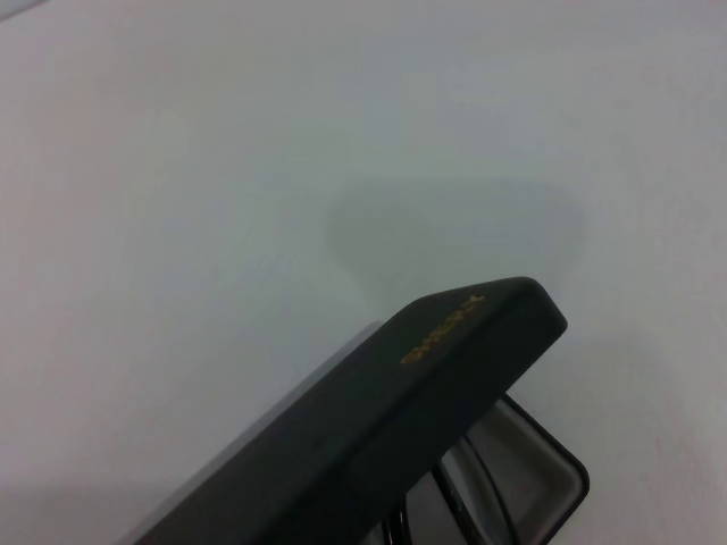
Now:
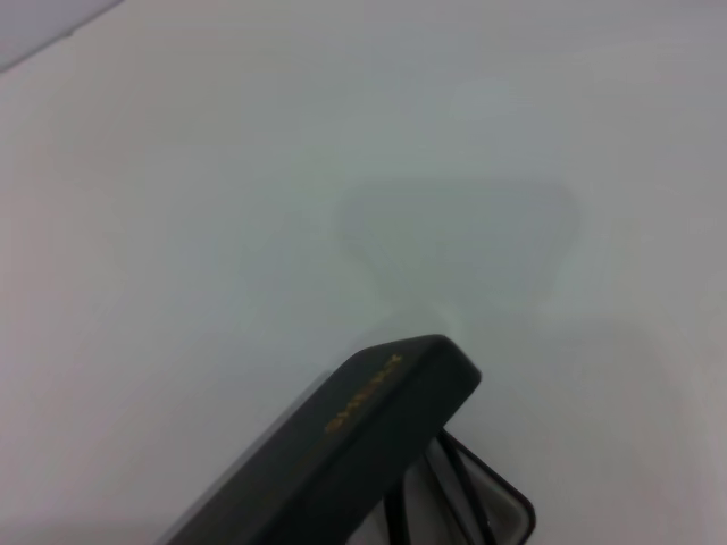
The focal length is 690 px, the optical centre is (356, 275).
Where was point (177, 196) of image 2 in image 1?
[235, 132]
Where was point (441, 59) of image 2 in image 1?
[509, 27]
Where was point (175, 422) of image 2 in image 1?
[221, 355]
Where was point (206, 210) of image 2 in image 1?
[263, 149]
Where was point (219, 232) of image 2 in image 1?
[276, 172]
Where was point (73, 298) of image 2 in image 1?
[123, 220]
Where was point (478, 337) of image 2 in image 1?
hidden
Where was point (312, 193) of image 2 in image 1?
[372, 144]
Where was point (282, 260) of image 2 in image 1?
[338, 207]
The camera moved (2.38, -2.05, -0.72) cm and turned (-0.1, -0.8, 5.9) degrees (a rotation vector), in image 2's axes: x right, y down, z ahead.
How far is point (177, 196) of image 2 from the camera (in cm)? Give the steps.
Match in image 1: (235, 132)
Lens distortion: small
Without the rotation = (235, 132) rotated by (0.1, 0.8, -5.9) degrees = (231, 144)
Disparity in x = 231 - 177 = 54 px
Pixels from centre = 231 - 356 = -125 px
Depth = (focal length * move right - pixels from centre * move ahead) / disparity = (690 * 2.38 - (-125) * (-0.72)) / 54 = (1642.2 - 90) / 54 = 1552.2 / 54 = 28.7 cm
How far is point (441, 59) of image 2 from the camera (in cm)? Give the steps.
Match in image 1: (509, 27)
Lens distortion: small
Without the rotation = (509, 27) rotated by (0.1, 0.8, -5.9) degrees = (493, 10)
Disparity in x = 493 - 441 = 52 px
Pixels from centre = 493 - 356 = 137 px
Depth = (focal length * move right - pixels from centre * move ahead) / disparity = (690 * 2.38 - 137 * (-0.72)) / 52 = (1642.2 - (-98.64)) / 52 = 1740.84 / 52 = 33.5 cm
